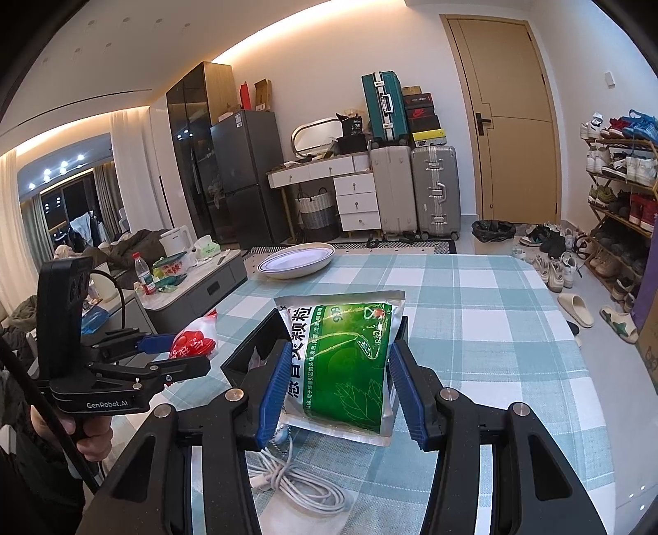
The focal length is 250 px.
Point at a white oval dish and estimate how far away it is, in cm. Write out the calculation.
Pixel: (288, 259)
Edges: (259, 272), (334, 251)
Span in the image = √((334 − 259)² + (272 − 251)²) = 78 px
Physical span ≈ 18.9 cm
Depth = focal length × physical span / span in the image = 250 × 18.9 / 78 = 60.6 cm
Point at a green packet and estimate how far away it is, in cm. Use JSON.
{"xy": [341, 342], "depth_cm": 11.9}
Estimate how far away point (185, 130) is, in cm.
219.9
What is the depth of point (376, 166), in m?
1.792
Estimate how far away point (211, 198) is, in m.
2.589
